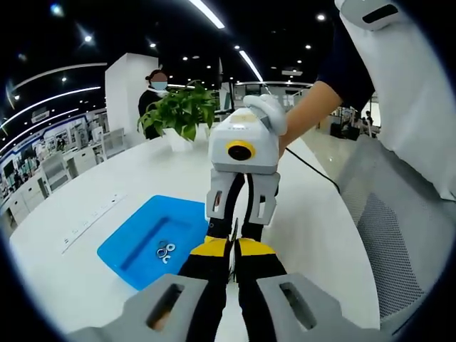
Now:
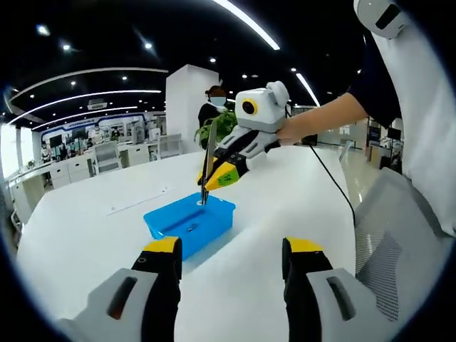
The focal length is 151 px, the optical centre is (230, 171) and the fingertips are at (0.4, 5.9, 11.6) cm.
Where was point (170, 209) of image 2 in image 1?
[125, 230]
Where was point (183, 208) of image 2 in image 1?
[141, 223]
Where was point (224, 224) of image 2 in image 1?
[199, 233]
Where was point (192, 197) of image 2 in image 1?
[149, 203]
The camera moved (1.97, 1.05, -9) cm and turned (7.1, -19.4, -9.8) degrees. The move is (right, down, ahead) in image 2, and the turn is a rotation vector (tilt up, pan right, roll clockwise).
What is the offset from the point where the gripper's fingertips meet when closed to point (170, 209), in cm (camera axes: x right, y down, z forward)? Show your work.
In image 1: (125, 230)
Lens distortion: too large to triangulate
Estimated depth ≈ 31.3 cm
Right of the camera ≈ -13.6 cm
Down from the camera ≈ 8.7 cm
Offset = (right, down, depth) − fingertips = (-13.6, 8.7, 31.3) − (0.4, 5.9, 11.6) = (-14.0, 2.8, 19.7) cm
If I closed now, would that point be between the fingertips? no
